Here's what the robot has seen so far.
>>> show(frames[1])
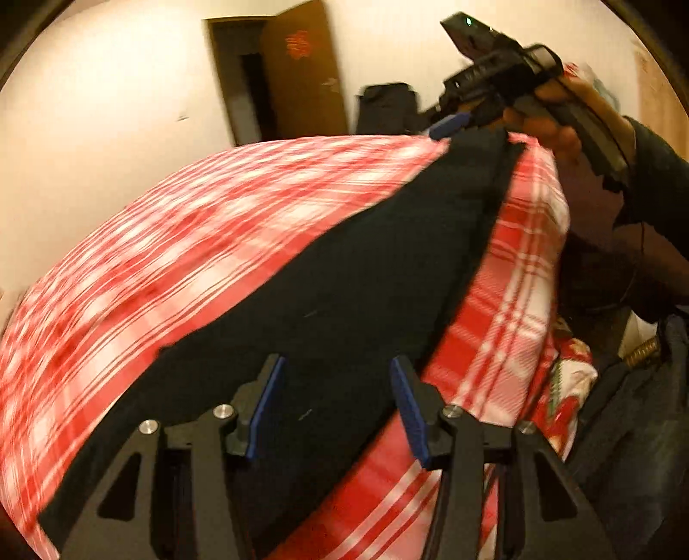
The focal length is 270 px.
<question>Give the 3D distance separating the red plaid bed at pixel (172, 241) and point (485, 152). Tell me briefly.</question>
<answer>Best guess: 0.568 m.</answer>
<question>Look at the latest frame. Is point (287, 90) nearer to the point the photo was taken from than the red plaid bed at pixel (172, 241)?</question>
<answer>no</answer>
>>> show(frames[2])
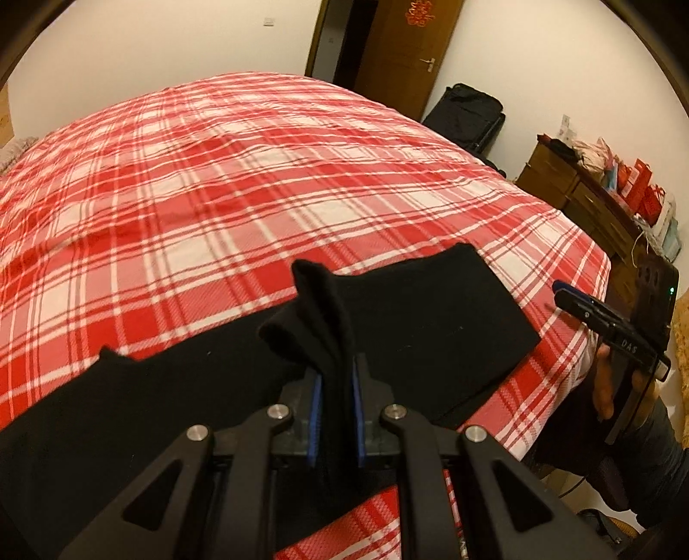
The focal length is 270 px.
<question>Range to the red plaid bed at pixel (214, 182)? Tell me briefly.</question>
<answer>Roughly 0.304 m.</answer>
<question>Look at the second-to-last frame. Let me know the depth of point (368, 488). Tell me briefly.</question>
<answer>0.123 m or so.</answer>
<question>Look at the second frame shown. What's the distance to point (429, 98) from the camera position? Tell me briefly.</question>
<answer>It's about 1.911 m away.</answer>
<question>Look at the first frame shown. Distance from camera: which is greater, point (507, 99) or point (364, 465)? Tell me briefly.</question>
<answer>Point (507, 99) is more distant.</answer>
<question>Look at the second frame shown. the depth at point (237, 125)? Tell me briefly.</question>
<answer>It's roughly 0.428 m from the lens.</answer>
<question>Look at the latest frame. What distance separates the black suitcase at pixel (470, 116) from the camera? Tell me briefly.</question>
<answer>I'd estimate 1.603 m.</answer>
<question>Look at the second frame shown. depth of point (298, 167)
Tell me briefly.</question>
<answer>0.356 m, roughly.</answer>
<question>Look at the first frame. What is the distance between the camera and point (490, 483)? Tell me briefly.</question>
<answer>0.112 m, roughly.</answer>
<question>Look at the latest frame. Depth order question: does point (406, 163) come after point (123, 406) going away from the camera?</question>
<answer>yes</answer>
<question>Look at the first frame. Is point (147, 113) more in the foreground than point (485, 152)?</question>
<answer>no</answer>
